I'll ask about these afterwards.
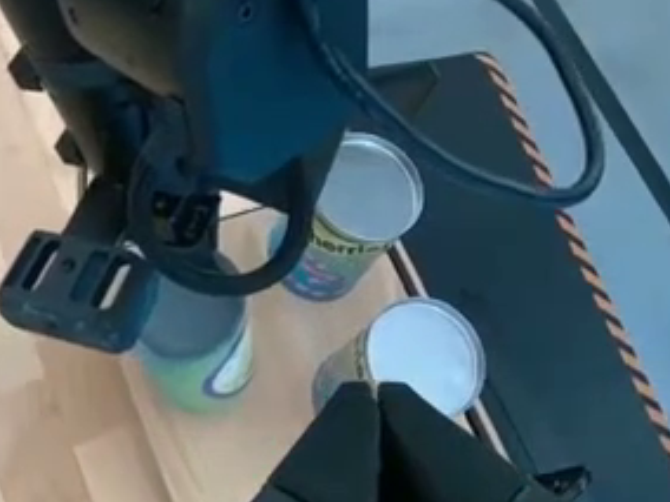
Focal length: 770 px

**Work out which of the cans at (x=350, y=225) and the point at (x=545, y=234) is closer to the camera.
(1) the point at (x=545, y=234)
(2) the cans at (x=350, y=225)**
(2) the cans at (x=350, y=225)

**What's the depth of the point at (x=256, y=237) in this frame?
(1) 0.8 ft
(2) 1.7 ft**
(2) 1.7 ft

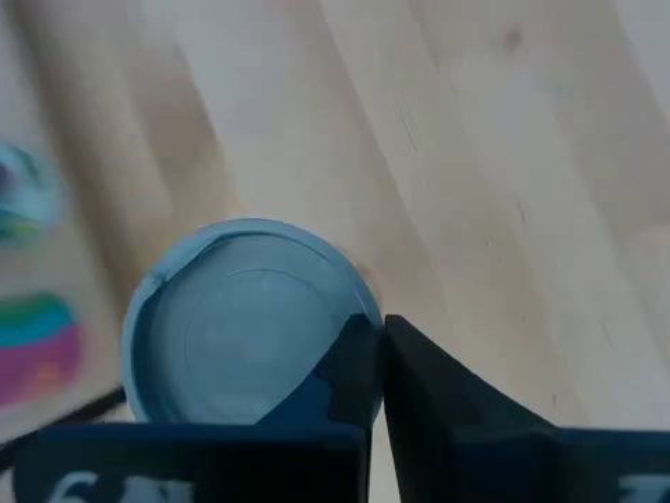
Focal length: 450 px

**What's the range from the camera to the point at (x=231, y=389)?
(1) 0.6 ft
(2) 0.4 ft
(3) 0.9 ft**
(2) 0.4 ft

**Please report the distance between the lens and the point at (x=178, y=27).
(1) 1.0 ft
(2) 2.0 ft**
(1) 1.0 ft

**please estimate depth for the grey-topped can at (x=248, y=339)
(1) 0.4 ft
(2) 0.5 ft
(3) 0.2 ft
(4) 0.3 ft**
(1) 0.4 ft

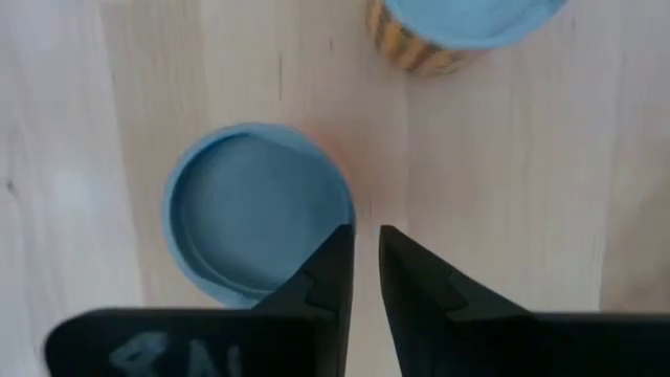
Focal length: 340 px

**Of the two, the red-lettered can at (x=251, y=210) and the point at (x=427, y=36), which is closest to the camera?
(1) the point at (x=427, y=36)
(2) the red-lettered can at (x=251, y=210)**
(1) the point at (x=427, y=36)

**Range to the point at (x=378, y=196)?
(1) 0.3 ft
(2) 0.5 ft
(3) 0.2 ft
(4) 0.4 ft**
(2) 0.5 ft

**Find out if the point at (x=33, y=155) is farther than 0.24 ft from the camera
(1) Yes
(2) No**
(1) Yes

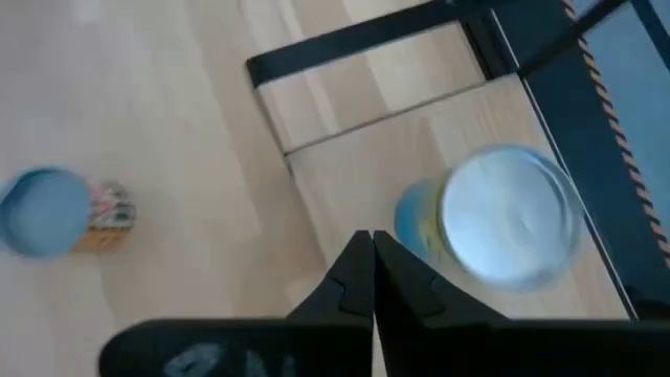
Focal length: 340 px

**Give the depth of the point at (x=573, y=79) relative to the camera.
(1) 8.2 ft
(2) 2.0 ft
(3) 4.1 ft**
(3) 4.1 ft

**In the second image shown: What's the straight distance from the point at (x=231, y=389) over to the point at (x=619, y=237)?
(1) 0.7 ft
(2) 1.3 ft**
(1) 0.7 ft

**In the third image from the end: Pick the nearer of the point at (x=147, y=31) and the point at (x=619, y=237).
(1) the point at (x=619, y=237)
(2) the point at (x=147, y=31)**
(1) the point at (x=619, y=237)

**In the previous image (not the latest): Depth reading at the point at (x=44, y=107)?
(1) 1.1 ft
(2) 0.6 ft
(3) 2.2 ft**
(2) 0.6 ft

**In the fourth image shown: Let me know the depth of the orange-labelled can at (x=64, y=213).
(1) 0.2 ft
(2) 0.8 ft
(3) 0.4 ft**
(2) 0.8 ft

